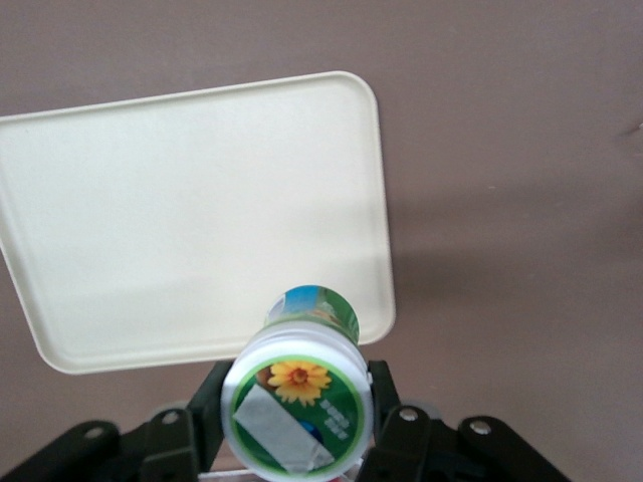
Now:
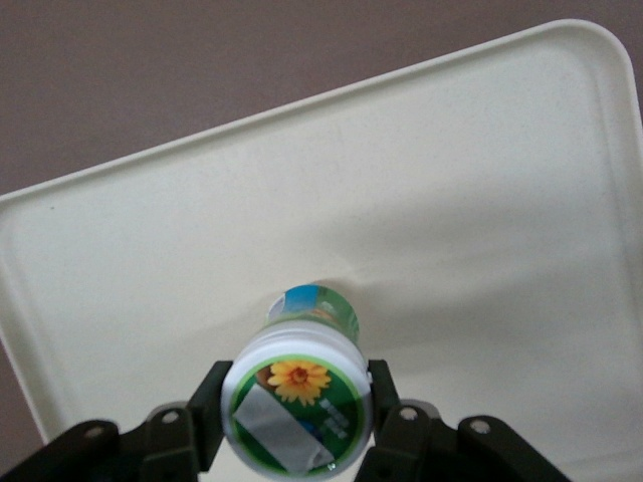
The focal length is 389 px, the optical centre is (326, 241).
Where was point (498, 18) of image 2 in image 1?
[313, 59]
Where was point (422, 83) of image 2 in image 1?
[265, 91]
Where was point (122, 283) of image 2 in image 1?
[69, 186]
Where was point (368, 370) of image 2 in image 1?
on the gripper
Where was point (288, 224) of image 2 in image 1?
[178, 164]
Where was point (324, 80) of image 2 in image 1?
[207, 78]
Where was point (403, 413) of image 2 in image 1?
on the gripper
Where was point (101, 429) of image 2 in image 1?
on the gripper
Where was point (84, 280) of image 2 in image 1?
[44, 181]
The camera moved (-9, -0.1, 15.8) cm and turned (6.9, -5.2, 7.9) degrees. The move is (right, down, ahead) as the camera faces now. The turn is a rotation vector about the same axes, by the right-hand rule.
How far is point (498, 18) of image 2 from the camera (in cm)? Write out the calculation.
In image 1: (313, 59)
Lens distortion: small
Without the rotation = (313, 59) rotated by (-6.9, 5.2, -7.9) degrees = (327, 114)
Disparity in x = 327 - 498 = -171 px
Pixels from centre = 327 - 326 = 1 px
Depth = (focal length * move right - pixels from centre * move ahead) / disparity = (389 * (-9) - 1 * 15.8) / (-171) = (-3501 - 15.8) / (-171) = -3516.8 / (-171) = 20.6 cm
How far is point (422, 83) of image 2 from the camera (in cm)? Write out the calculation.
In image 1: (265, 91)
Lens distortion: small
Without the rotation = (265, 91) rotated by (-6.9, 5.2, -7.9) degrees = (286, 151)
Disparity in x = 286 - 422 = -136 px
Pixels from centre = 286 - 326 = -40 px
Depth = (focal length * move right - pixels from centre * move ahead) / disparity = (389 * (-9) - (-40) * 15.8) / (-136) = (-3501 - (-632)) / (-136) = -2869 / (-136) = 21.1 cm
